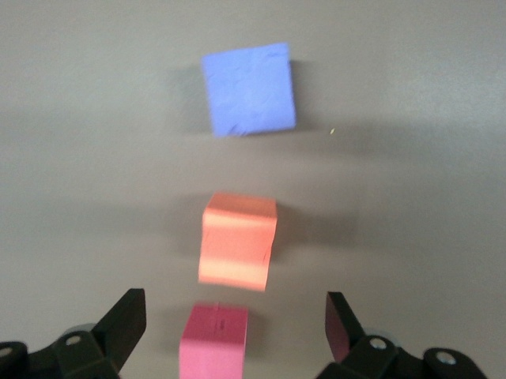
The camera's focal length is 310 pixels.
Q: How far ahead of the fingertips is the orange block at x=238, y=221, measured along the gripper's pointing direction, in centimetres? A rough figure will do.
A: 9 cm
